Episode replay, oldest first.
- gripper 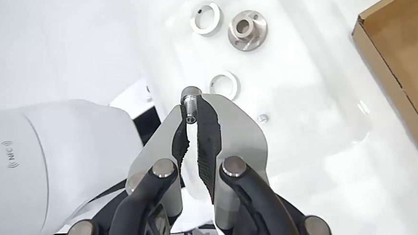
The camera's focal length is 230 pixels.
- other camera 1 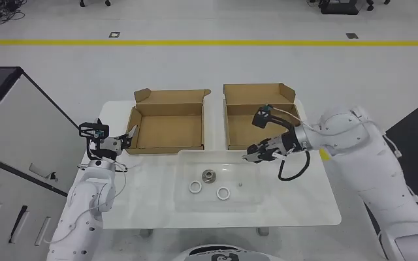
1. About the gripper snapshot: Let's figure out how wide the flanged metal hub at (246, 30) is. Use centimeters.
5.8
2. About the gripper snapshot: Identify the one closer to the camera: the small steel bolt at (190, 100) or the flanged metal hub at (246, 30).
small steel bolt
